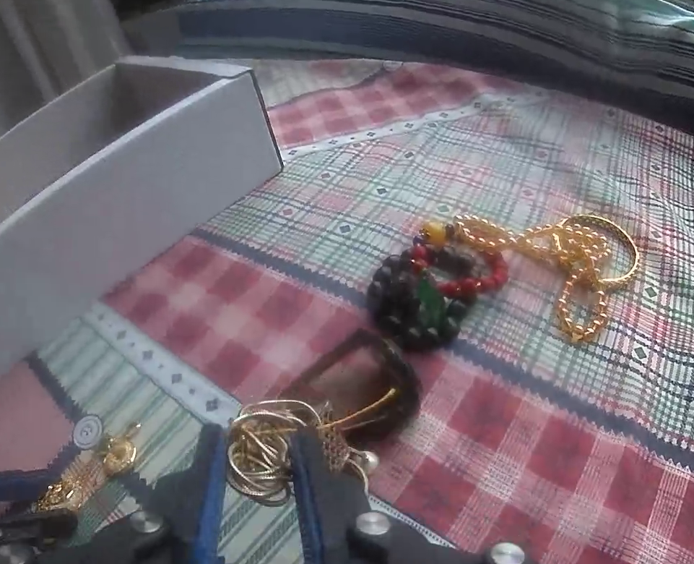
**Question:** Less than 6 inches from the camera: is that where the spot at (508, 186) is? Yes or no?
**Answer:** No.

**Question:** Which is nearer in depth, the spot at (318, 30) or the spot at (449, 327)?
**Answer:** The spot at (449, 327).

**Question:** Please compute the straight-line distance between the spot at (508, 186) and the spot at (318, 30).
**Answer:** 15.1 inches.

**Question:** what depth is the spot at (89, 385) at
**Answer:** 10.0 inches.

**Question:** So which is further, the spot at (85, 333) or the spot at (601, 349)?
**Answer:** The spot at (85, 333).

**Question:** How far is the spot at (376, 0) from me, looking through this camera?
**Answer:** 18.6 inches.

**Question:** how far is it the spot at (85, 333) to the spot at (89, 385)
**Answer:** 2.0 inches.

